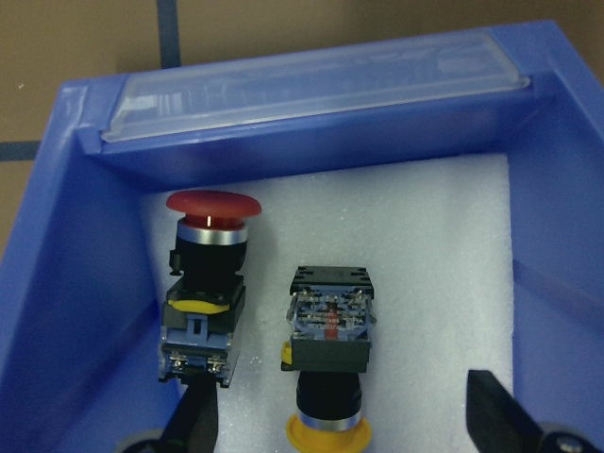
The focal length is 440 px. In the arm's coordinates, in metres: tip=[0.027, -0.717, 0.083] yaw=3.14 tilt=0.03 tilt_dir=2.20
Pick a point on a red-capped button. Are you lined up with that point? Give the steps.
Red-capped button: pixel (214, 209)
Spot straight below the gripper: (333, 356)
Offset right in the image ≈ -0.047 m
Offset up in the image ≈ 0.063 m
Image right, in the arm's axes = (cos(yaw), sin(yaw)) = (cos(3.14), sin(3.14)) = (-1.000, 0.002)
Image up, in the arm's axes = (-sin(yaw), cos(yaw)) = (-0.002, -1.000)
Move = offset right · image right + offset up · image up = -0.047 · (-1.000, 0.002) + 0.063 · (-0.002, -1.000) = (0.047, -0.063) m
New position = tip + move = (0.027, -0.717) + (0.047, -0.063) = (0.074, -0.780) m
Length of the move = √(0.047² + (-0.063)²) = 0.079 m
Lined up (within 0.02 m)? 0.079 ≥ 0.02, so no
